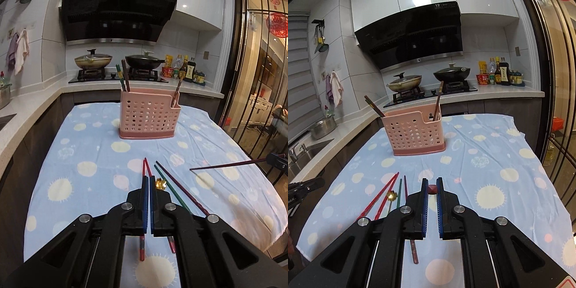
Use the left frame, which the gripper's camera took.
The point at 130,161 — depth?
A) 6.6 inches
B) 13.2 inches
B) 13.2 inches
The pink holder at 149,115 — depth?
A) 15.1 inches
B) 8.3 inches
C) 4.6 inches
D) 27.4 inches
A) 15.1 inches
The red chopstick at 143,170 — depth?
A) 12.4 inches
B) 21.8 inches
A) 12.4 inches
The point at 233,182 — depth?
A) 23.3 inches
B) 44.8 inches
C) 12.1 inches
C) 12.1 inches
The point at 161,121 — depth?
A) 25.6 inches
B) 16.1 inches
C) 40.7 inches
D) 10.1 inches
B) 16.1 inches
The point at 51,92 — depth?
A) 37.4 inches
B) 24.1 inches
B) 24.1 inches
